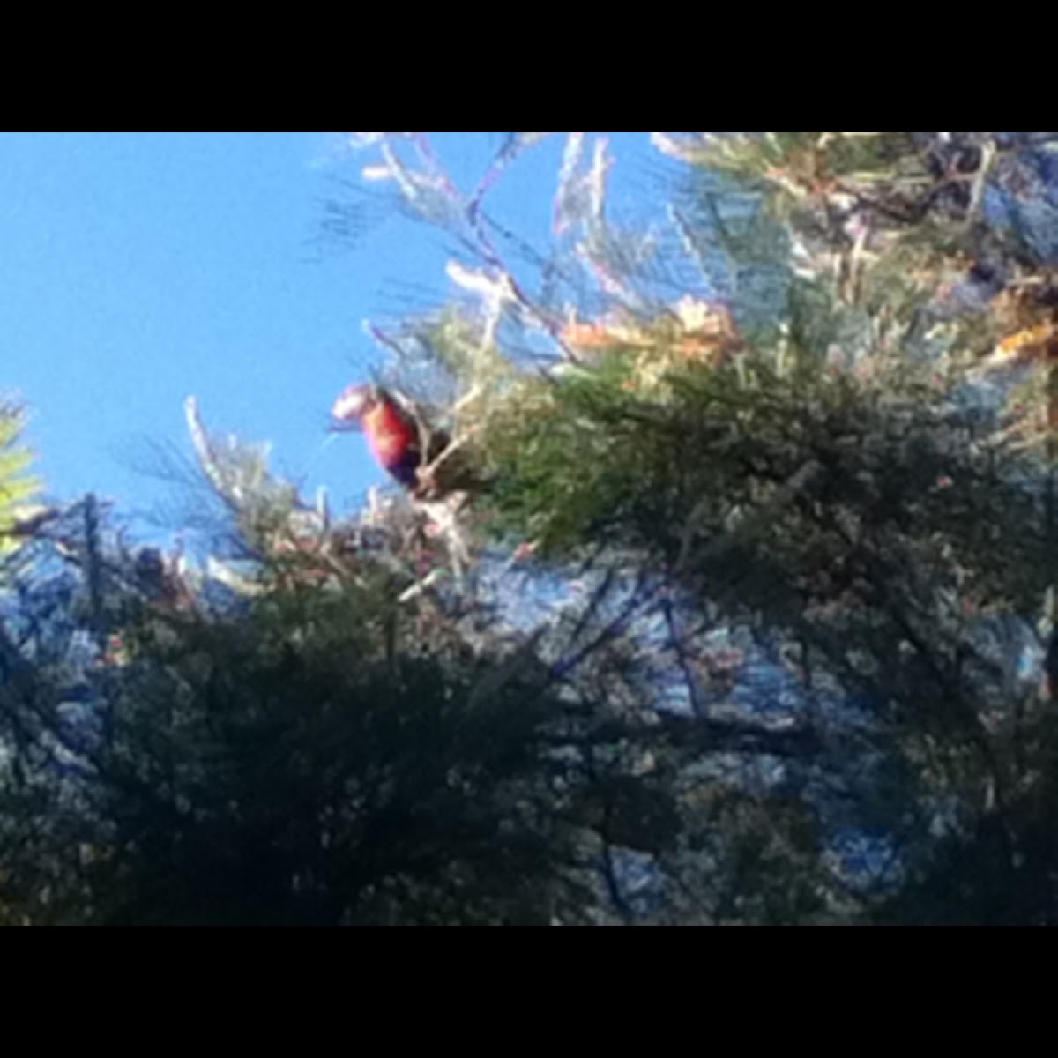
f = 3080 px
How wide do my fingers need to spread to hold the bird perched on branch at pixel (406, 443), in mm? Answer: 78
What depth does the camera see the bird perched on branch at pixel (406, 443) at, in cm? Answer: 342.7
